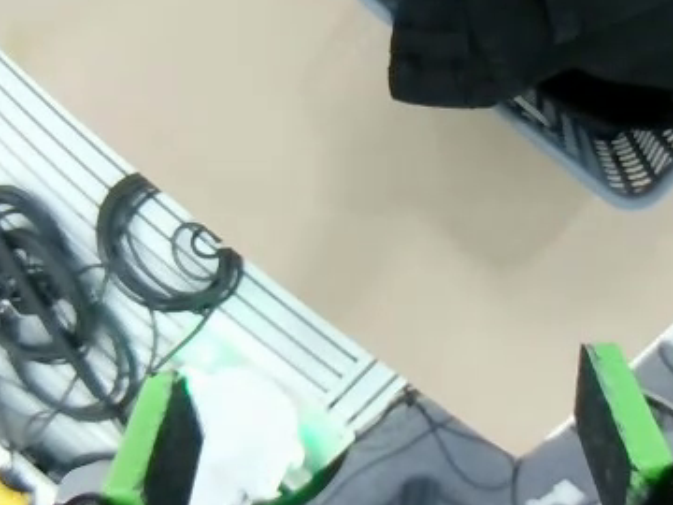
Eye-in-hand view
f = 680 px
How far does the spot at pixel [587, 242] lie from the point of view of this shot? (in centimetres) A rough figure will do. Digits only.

51

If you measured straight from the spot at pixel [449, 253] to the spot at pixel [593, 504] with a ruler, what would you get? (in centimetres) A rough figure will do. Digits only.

152

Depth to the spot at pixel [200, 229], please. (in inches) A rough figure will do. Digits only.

29

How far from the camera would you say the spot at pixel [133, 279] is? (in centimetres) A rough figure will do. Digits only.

80

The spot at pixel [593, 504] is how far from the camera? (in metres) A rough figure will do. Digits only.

1.73

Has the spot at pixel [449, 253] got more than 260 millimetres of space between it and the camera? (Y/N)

Y.

